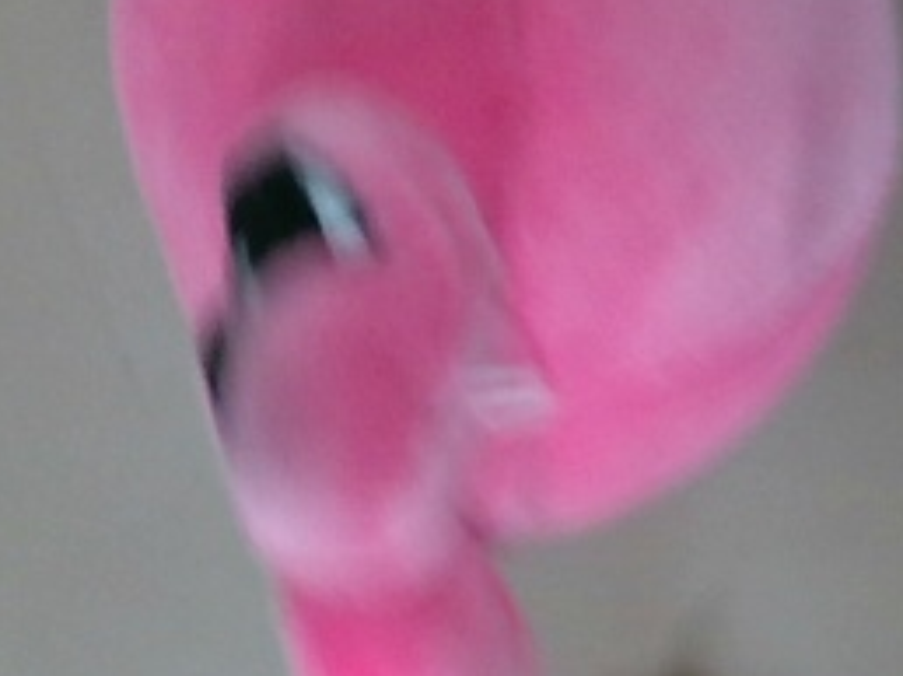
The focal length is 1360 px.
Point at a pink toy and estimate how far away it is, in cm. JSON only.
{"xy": [505, 43], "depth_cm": 19.6}
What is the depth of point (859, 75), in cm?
23.2
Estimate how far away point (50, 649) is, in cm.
54.9
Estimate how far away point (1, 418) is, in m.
0.436
